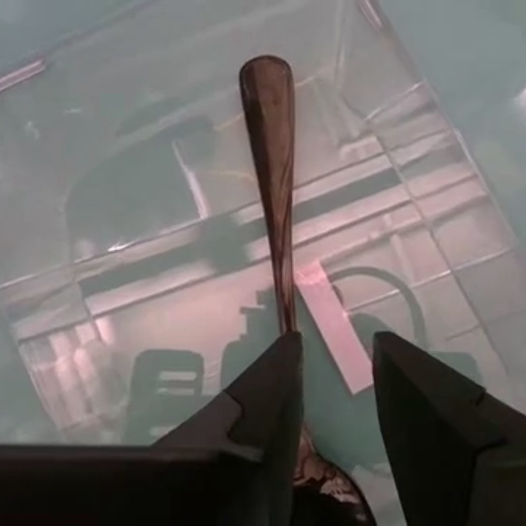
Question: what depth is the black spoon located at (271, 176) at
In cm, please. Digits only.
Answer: 14.4

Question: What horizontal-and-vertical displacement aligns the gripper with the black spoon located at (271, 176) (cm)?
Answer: left: 1.7; up: 3.2

